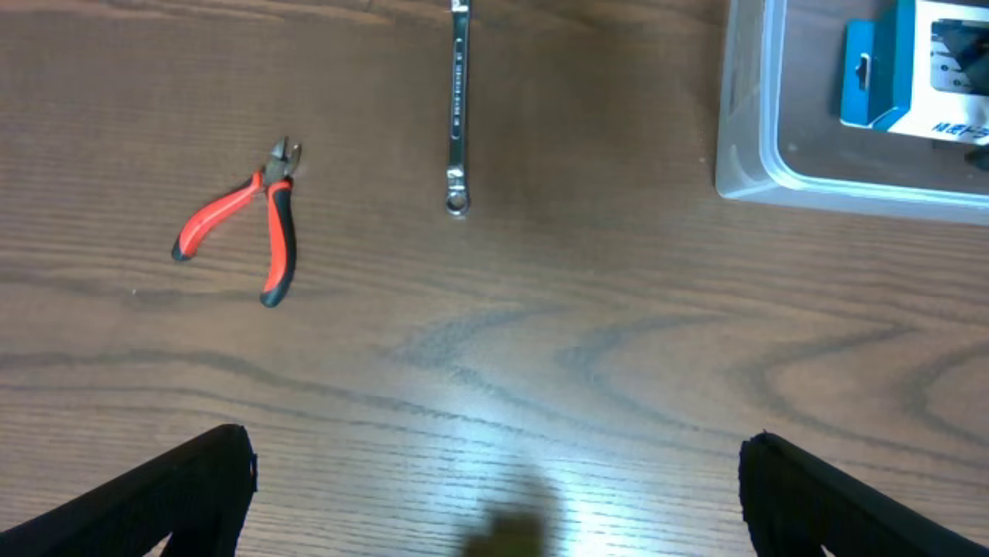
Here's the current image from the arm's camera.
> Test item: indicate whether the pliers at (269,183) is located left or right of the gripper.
left
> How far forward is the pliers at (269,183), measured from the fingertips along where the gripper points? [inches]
10.1in
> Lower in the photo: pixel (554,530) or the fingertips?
pixel (554,530)
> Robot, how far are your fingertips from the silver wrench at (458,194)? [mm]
250mm
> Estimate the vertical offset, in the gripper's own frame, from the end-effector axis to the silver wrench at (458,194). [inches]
0.9in down
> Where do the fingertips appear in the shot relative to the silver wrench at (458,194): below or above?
below
